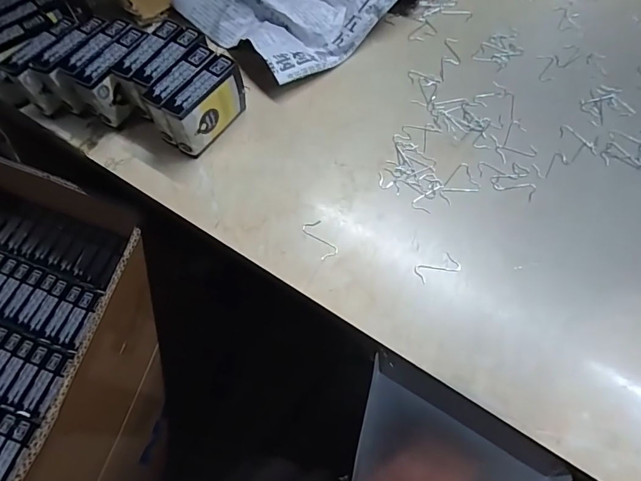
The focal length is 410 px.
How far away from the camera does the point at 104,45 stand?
0.349m

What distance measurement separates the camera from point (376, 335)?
0.302 m

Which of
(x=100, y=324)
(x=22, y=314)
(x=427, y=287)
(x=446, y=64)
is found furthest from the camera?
(x=22, y=314)

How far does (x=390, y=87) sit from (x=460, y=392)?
282mm

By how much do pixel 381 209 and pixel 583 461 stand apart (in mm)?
222

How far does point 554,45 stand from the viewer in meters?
0.424

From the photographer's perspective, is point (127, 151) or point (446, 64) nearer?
point (127, 151)

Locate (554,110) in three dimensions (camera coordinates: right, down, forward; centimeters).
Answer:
(22.3, -12.4, 39.0)

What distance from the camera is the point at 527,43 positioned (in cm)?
42.5

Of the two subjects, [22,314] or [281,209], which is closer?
[281,209]

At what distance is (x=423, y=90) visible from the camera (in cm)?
40.1

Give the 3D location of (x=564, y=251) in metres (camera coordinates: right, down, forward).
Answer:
(0.196, 0.009, 0.329)

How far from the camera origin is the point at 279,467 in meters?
0.473

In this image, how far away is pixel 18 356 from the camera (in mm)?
460

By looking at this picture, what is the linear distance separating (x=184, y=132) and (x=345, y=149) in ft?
0.453

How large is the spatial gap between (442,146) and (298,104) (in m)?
0.142

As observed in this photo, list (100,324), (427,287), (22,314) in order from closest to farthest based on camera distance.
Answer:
1. (427,287)
2. (100,324)
3. (22,314)

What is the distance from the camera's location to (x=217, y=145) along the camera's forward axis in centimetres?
37.1

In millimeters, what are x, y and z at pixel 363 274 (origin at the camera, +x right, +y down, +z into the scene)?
(34, 27, 321)

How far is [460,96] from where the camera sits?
1.305ft

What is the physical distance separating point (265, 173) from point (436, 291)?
17.6cm

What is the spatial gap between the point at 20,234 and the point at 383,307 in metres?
0.478
